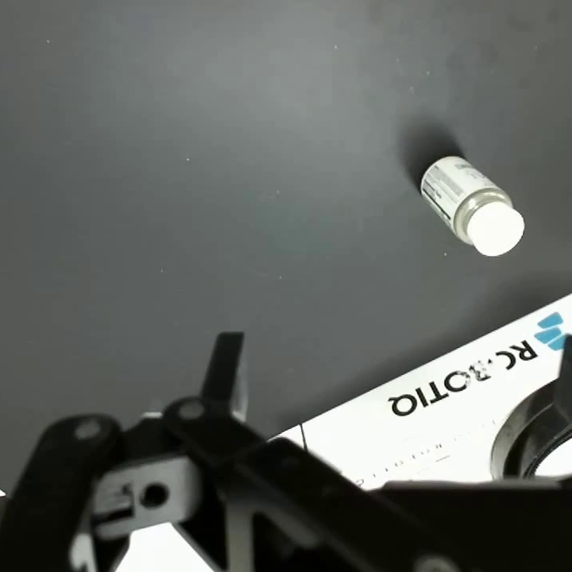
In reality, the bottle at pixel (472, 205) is 1.9in wide.
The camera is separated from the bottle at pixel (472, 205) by 18.1in.
